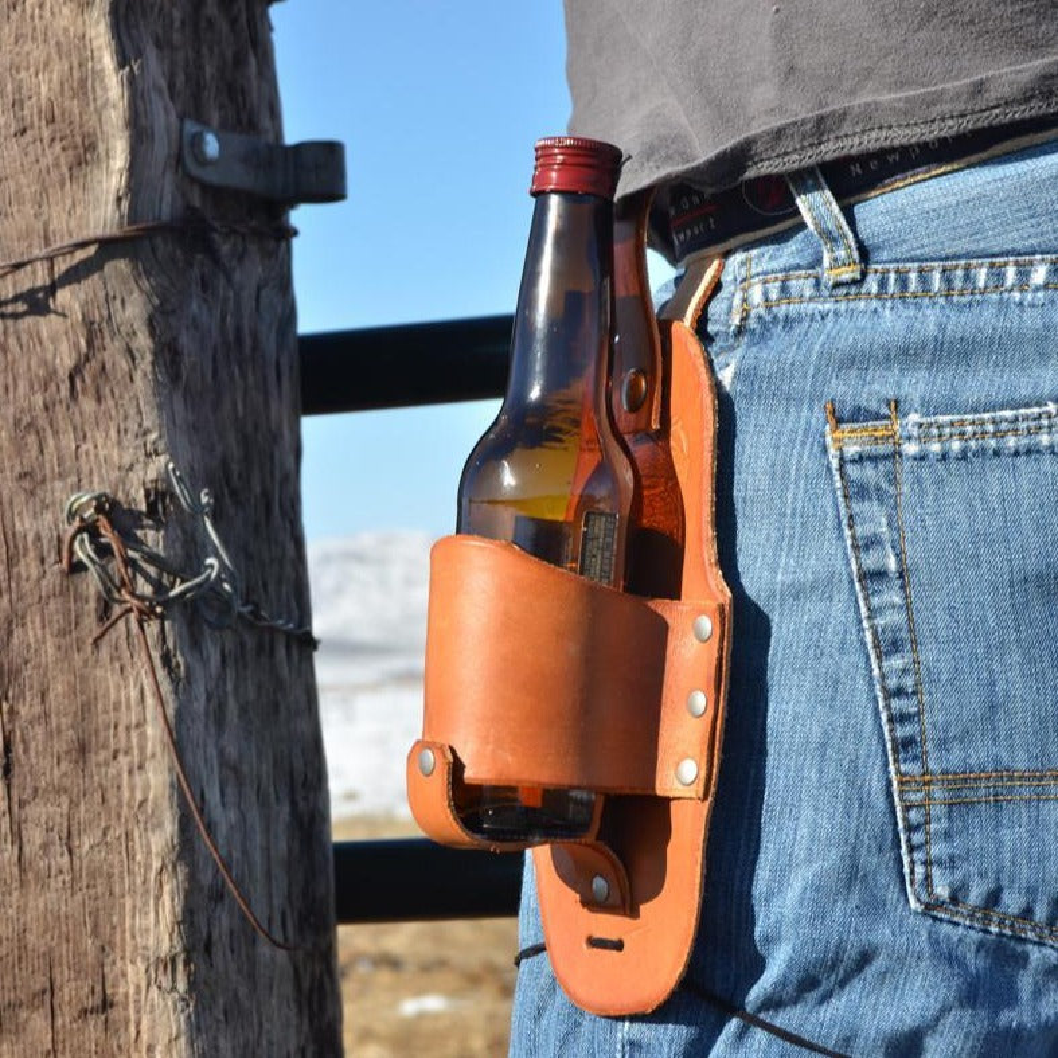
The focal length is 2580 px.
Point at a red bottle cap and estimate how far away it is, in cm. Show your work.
Location: (576, 167)
Opposite edges: (537, 164), (620, 168)
Size in the image = sqrt((620 - 537)^2 + (168 - 164)^2) = 83 px
True size ≈ 2.9 cm
Depth = focal length * true size / size in the image = 2580 * 2.9 / 83 = 90.1 cm
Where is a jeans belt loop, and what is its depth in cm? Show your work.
Location: (827, 226)
Opposite edges: (801, 170), (852, 281)
Size in the image = sqrt((852 - 801)^2 + (281 - 170)^2) = 122 px
True size ≈ 4.1 cm
Depth = focal length * true size / size in the image = 2580 * 4.1 / 122 = 86.7 cm
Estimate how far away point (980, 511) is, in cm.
83.8
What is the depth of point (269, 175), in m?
1.118
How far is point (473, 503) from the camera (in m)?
0.889
